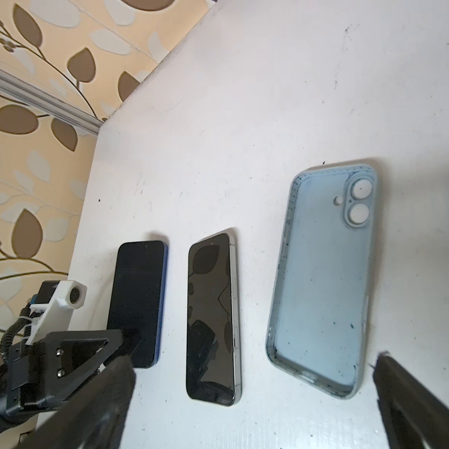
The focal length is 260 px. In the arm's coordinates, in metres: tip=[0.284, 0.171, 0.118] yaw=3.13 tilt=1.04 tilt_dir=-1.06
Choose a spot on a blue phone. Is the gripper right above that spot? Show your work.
Blue phone: at (137, 299)
Spot straight below the gripper: (354, 355)
Error right in the image: about -0.282 m
Error up in the image: about 0.053 m
Image right, in the arm's axes = (cos(yaw), sin(yaw)) = (cos(3.13), sin(3.13)) = (-1.000, 0.012)
Image up, in the arm's axes = (-sin(yaw), cos(yaw)) = (-0.012, -1.000)
Move = error right * image right + error up * image up = -0.282 * (-1.000, 0.012) + 0.053 * (-0.012, -1.000) = (0.281, -0.056) m
Target = tip + move = (0.284, 0.171) + (0.281, -0.056) = (0.565, 0.115) m
Length of the move = sqrt(0.281^2 + (-0.056)^2) = 0.287 m
Lined up (within 0.02 m)? 0.287 >= 0.02, so no
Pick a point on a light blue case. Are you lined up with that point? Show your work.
Light blue case: at (317, 332)
Spot straight below the gripper: (354, 355)
Error right in the image: about -0.026 m
Error up in the image: about 0.013 m
Image right, in the arm's axes = (cos(yaw), sin(yaw)) = (cos(3.13), sin(3.13)) = (-1.000, 0.012)
Image up, in the arm's axes = (-sin(yaw), cos(yaw)) = (-0.012, -1.000)
Move = error right * image right + error up * image up = -0.026 * (-1.000, 0.012) + 0.013 * (-0.012, -1.000) = (0.026, -0.013) m
Target = tip + move = (0.284, 0.171) + (0.026, -0.013) = (0.310, 0.158) m
Length of the move = sqrt(0.026^2 + (-0.013)^2) = 0.029 m
Lined up (within 0.02 m)? 0.029 >= 0.02, so no
